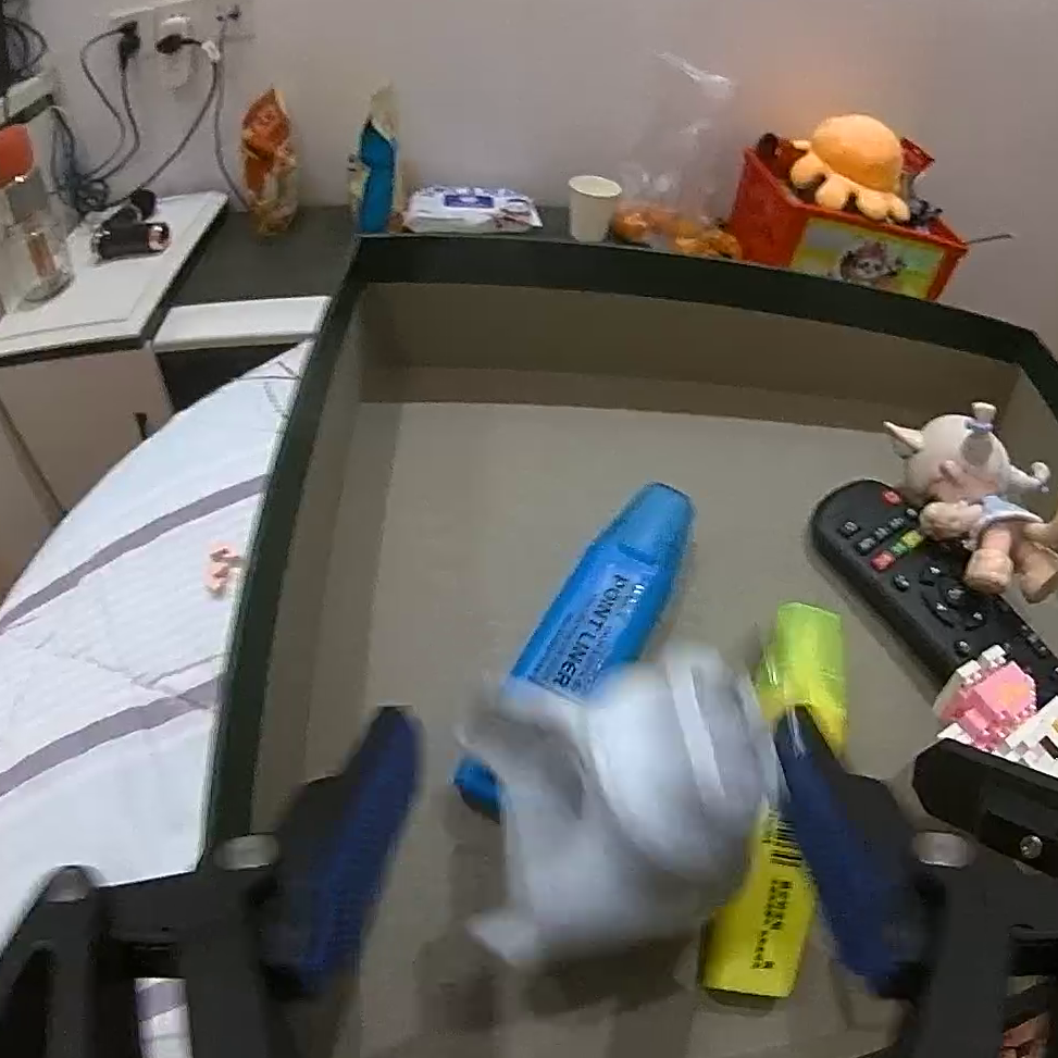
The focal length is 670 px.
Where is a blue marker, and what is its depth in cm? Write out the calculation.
Position in the image: (606, 610)
Opposite edges: (574, 570), (656, 623)
Apparent size = sqrt((656 - 574)^2 + (623 - 570)^2) = 98 px
Actual size: about 2.5 cm
Depth = focal length * actual size / apparent size = 670 * 2.5 / 98 = 17.1 cm
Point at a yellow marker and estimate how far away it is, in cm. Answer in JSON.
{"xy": [757, 934], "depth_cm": 12.9}
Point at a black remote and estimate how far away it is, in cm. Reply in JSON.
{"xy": [908, 576], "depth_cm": 19.5}
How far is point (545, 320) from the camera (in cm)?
22.1
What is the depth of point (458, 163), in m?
0.91
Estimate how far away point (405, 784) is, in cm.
9.6
